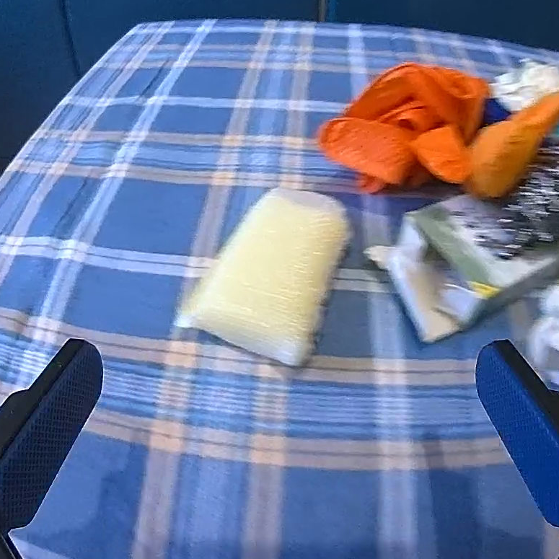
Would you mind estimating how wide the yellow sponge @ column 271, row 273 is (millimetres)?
Approx. 51mm
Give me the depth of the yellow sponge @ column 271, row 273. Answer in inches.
Approx. 7.2in
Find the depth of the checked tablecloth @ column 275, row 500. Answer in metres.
Approx. 0.134m
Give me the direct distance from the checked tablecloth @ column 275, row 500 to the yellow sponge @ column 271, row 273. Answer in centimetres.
Approx. 9.1cm
